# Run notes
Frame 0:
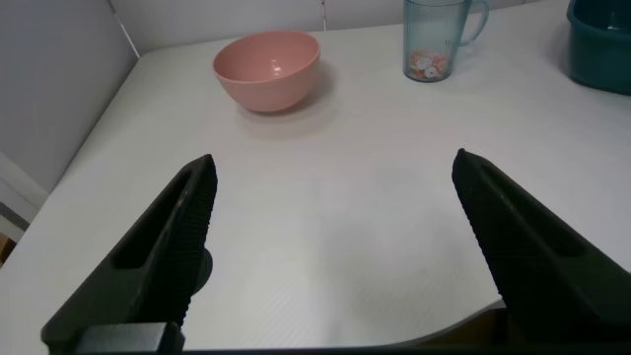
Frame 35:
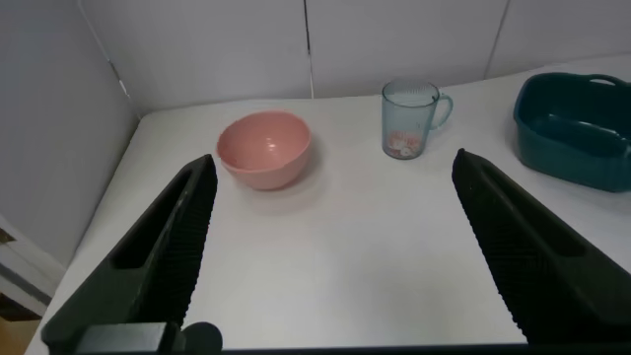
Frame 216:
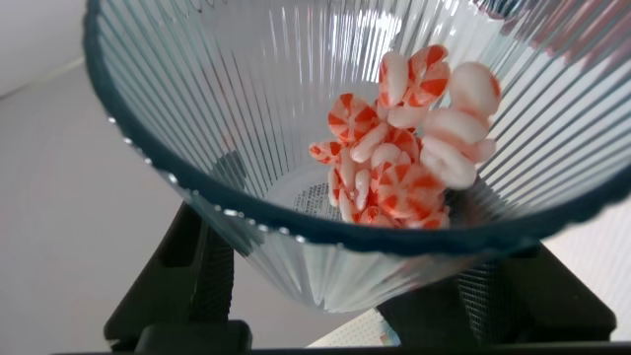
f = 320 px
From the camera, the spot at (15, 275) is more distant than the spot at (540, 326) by 31 cm.
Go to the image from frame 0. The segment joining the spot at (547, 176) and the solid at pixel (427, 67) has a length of 21 cm.
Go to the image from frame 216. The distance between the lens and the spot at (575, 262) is 27 cm.
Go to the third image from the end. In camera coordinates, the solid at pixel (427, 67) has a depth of 44 cm.
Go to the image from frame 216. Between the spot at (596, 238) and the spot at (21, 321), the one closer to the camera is the spot at (596, 238).
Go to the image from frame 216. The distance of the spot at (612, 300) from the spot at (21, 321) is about 59 cm.
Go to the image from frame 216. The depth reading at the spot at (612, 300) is 25 cm.
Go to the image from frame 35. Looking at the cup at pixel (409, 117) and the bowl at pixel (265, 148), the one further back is the bowl.
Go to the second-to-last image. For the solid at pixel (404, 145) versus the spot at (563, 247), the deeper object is the solid at pixel (404, 145).
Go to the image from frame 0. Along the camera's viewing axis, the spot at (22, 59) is 39 cm out.
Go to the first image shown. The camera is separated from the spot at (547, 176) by 32 cm.
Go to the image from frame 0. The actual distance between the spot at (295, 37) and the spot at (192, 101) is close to 19 cm.
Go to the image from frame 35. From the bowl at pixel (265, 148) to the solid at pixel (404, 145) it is 24 cm.
